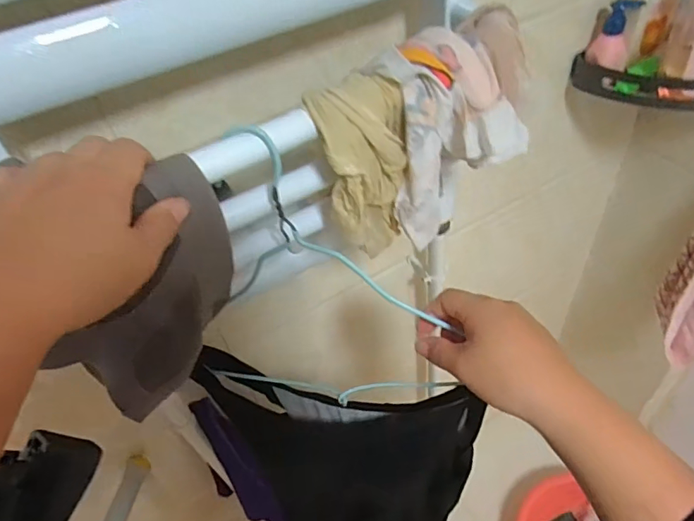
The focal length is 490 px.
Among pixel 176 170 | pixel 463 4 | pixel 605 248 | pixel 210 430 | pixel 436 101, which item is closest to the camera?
pixel 176 170

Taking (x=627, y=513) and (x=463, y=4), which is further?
(x=463, y=4)

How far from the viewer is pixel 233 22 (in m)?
0.366

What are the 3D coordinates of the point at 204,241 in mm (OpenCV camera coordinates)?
(-94, -12, 323)

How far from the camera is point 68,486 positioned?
23.3 centimetres

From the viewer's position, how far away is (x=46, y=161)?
0.274 meters

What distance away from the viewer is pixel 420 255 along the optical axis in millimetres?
755

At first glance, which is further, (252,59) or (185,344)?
(252,59)

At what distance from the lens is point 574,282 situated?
3.732 feet

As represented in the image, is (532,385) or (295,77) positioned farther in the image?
(295,77)

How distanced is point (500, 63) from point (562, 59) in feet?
1.155

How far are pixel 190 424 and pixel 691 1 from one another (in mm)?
787

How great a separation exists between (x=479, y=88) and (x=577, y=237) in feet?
2.683

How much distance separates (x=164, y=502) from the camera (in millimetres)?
1031

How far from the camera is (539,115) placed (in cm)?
68.5

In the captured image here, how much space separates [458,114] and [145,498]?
1000mm

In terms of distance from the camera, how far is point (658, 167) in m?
0.844

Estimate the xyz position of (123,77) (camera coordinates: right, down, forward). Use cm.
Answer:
(-15.7, -12.9, 34.6)

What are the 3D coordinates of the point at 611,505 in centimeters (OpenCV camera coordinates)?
(14.6, 13.5, 26.7)

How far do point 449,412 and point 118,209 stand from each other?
1.187 feet

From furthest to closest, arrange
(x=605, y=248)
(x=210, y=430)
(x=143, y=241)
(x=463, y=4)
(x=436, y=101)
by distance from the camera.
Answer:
1. (x=605, y=248)
2. (x=210, y=430)
3. (x=463, y=4)
4. (x=436, y=101)
5. (x=143, y=241)

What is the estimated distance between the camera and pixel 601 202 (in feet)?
3.320

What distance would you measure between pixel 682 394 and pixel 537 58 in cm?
111.3
